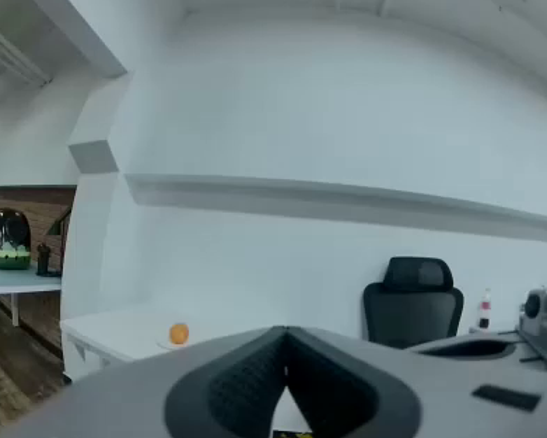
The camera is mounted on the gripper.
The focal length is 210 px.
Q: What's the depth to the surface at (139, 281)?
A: about 45.4 in
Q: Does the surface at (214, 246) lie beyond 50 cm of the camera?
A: yes
